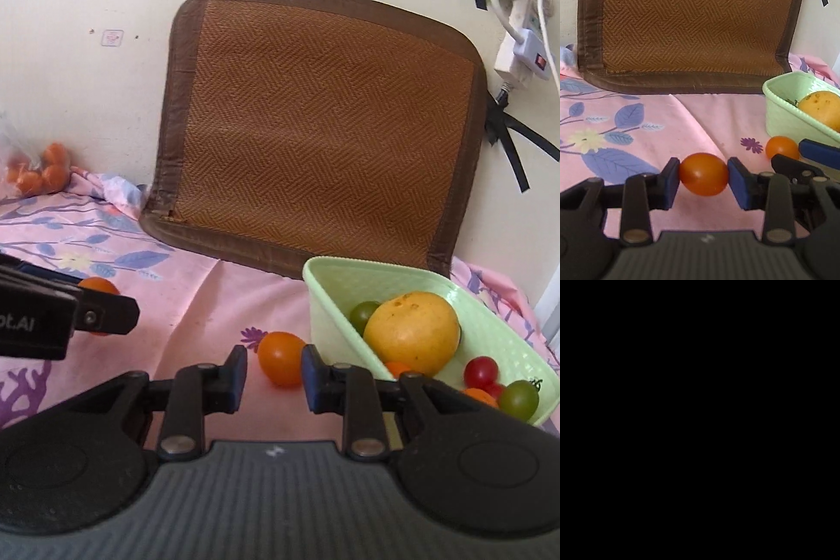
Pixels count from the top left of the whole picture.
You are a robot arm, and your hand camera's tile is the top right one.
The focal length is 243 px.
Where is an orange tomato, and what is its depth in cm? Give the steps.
Location: (704, 173)
Endpoints: (704, 152), (704, 196)
Apparent size = 196 - 152 = 44 px
Actual size ≈ 2.7 cm
Distance from the camera = focal length · actual size / apparent size = 243 · 2.7 / 44 = 14.9 cm
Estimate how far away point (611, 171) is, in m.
0.170
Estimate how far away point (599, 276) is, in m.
0.043
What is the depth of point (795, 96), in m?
0.363
